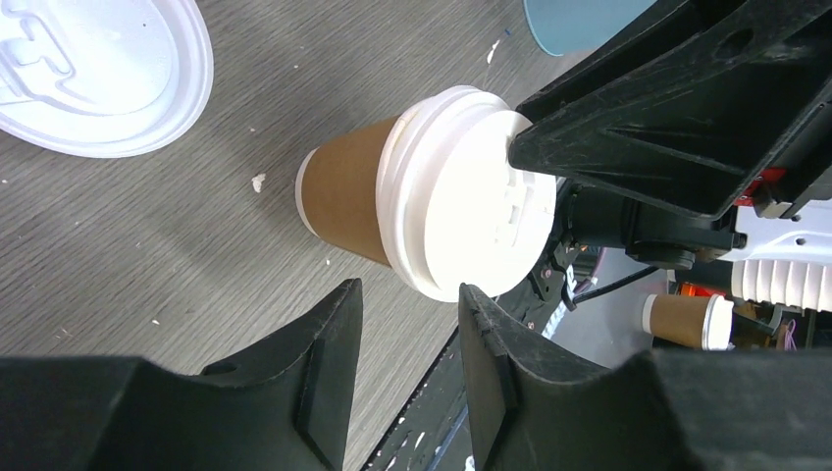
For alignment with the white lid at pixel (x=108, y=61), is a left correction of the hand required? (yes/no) yes
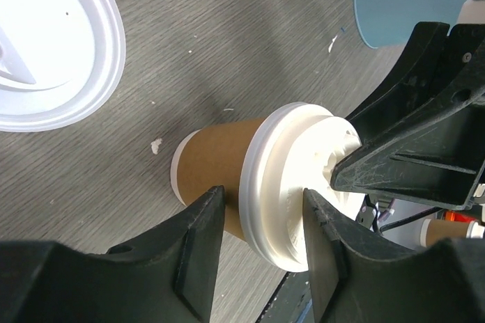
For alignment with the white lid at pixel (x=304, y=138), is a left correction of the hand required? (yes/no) no
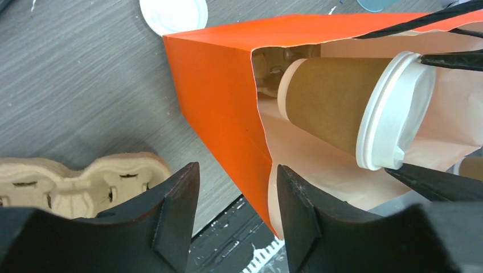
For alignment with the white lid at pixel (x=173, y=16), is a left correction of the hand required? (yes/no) yes
